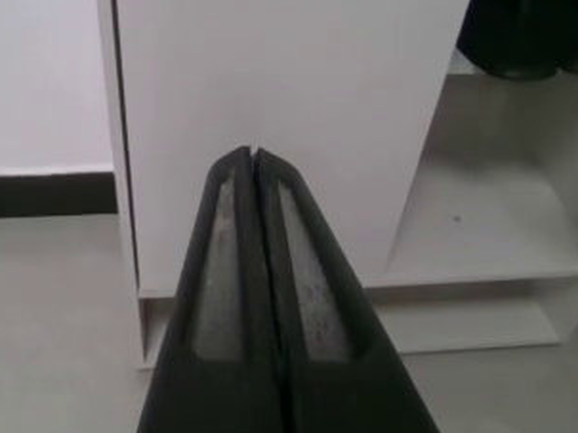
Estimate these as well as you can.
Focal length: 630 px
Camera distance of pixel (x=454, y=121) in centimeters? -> About 80.3 cm.
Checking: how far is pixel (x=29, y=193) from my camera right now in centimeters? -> About 75.2 cm.
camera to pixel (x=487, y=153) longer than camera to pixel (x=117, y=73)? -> Yes.
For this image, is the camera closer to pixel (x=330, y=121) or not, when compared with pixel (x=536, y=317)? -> Yes.
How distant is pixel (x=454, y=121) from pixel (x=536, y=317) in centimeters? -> About 25.4 cm.
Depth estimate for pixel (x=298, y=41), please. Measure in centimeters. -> About 41.6 cm.
